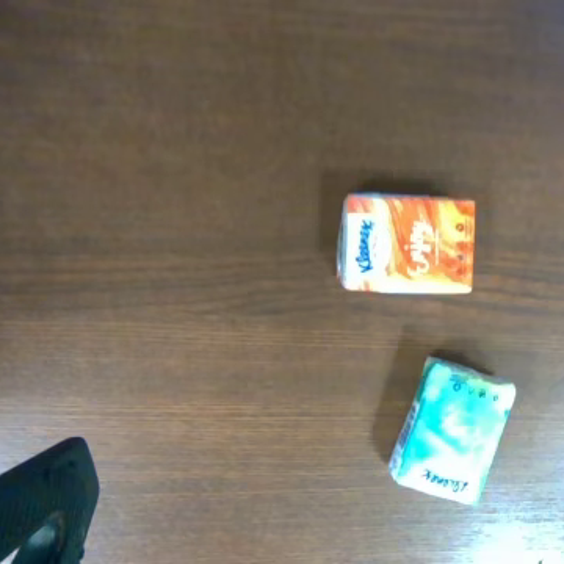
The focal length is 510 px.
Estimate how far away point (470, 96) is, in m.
0.317
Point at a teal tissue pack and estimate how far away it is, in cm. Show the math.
Location: (461, 409)
Endpoints: (429, 494), (473, 370)
Size in pixels = √((473 - 429)² + (494 - 370)²) = 132 px
Real size ≈ 7.6 cm
Depth = focal length × real size / size in pixels = 510 × 7.6 / 132 = 29.4 cm
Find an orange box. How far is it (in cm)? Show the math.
Location: (404, 243)
Endpoints: (339, 242), (473, 246)
Size in pixels = √((473 - 339)² + (246 - 242)²) = 134 px
Real size ≈ 7.7 cm
Depth = focal length × real size / size in pixels = 510 × 7.7 / 134 = 29.3 cm
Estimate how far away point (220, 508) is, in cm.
30.7
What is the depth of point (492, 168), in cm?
32.0
